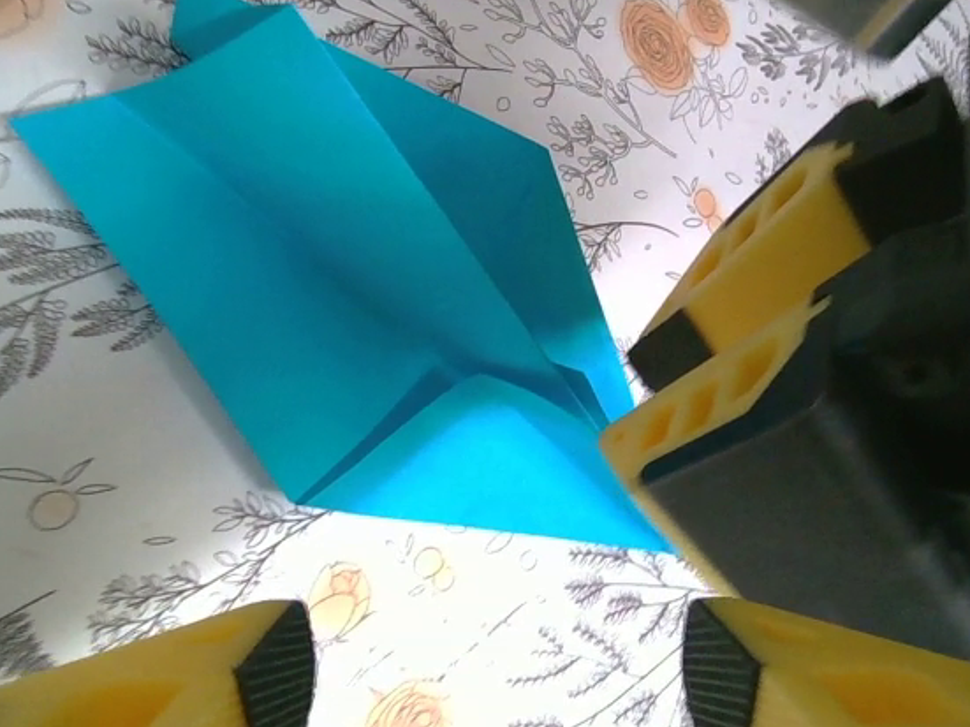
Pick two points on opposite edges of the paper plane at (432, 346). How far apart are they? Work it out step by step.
Physical size ≈ 17.7 cm
Edges: (176, 0), (574, 538)
Size in the image = √((574 − 176)² + (538 − 0)²) = 669 px
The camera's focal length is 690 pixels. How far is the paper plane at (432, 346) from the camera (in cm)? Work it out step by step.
Depth = focal length × physical size / size in the image = 690 × 17.7 / 669 = 18.3 cm
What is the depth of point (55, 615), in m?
0.14
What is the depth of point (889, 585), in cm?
10.0
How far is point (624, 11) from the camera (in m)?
0.26
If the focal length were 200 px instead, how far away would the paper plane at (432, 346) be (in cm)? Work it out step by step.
Depth = focal length × physical size / size in the image = 200 × 17.7 / 669 = 5.3 cm
